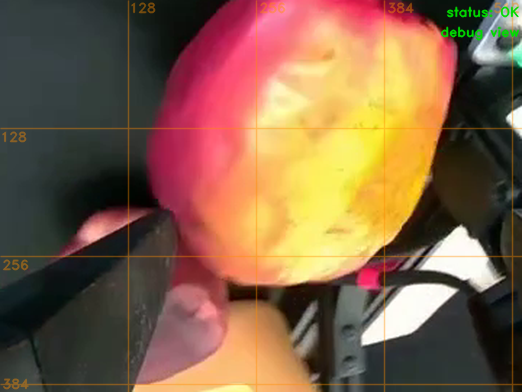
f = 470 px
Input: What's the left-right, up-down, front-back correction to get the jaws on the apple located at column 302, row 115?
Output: 1.2 centimetres left, 2.7 centimetres up and 0.8 centimetres forward.
